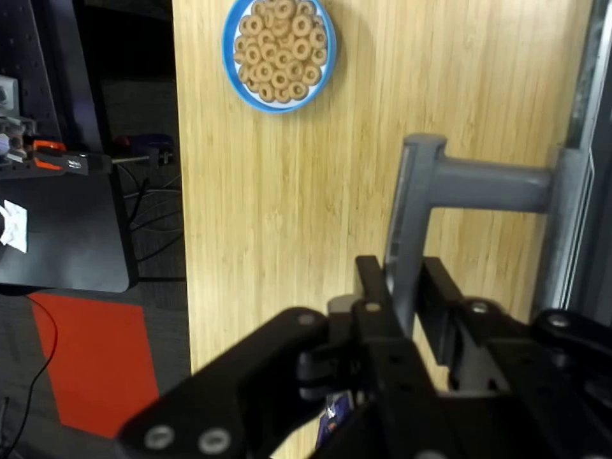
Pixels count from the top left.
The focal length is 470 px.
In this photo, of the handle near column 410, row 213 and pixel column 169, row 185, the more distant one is pixel column 169, row 185.
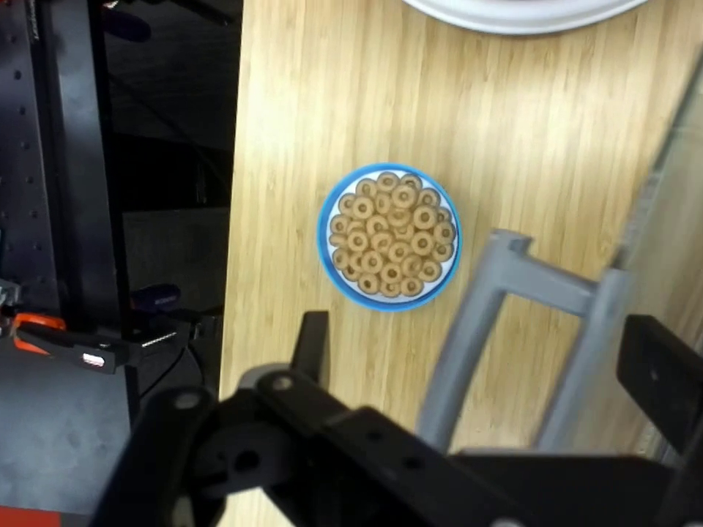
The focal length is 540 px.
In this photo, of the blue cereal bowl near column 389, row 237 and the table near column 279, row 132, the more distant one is the table.
